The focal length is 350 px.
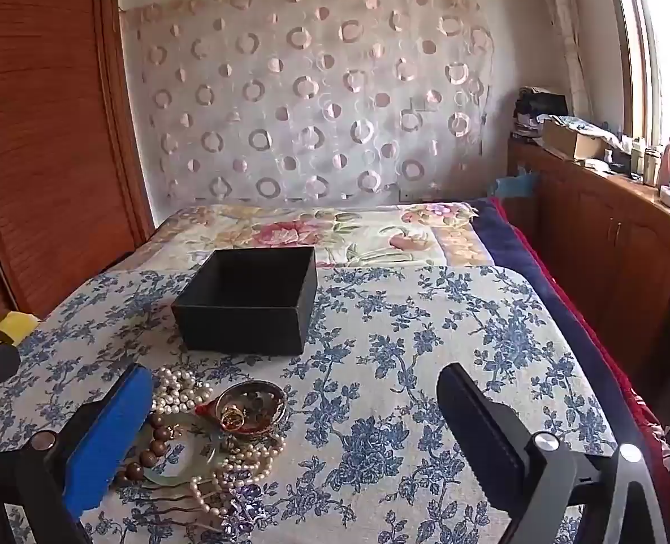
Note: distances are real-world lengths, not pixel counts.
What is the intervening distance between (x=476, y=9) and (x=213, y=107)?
5.987ft

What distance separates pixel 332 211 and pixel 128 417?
141.6 centimetres

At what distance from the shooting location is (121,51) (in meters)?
1.687

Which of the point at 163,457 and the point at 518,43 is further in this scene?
the point at 518,43

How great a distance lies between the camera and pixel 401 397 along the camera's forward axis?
27.9cm

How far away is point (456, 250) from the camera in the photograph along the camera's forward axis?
113.6cm

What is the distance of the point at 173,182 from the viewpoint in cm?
220.6

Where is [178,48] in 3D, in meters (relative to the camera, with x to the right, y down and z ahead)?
(-0.969, -1.468, 1.754)

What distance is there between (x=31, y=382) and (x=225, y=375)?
25.1cm

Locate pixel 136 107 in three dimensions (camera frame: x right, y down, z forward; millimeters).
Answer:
(-1342, -1153, 1930)

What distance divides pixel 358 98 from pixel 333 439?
207.0cm

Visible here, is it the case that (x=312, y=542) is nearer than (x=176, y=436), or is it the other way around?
(x=312, y=542)

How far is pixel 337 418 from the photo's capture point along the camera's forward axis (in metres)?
0.264

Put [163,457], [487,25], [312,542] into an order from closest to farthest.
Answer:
1. [312,542]
2. [163,457]
3. [487,25]

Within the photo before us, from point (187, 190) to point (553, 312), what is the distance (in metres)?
2.262

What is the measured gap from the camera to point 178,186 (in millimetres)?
2219

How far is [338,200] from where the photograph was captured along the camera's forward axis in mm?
2257

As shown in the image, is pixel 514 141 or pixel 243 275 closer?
pixel 243 275

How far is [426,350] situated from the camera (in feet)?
1.077

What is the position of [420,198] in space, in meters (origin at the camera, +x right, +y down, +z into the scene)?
(0.571, -0.476, 2.211)

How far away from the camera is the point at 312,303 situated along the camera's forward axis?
38.6 cm

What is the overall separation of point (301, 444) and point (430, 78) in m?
2.146

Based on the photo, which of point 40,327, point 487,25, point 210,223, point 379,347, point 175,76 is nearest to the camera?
point 379,347
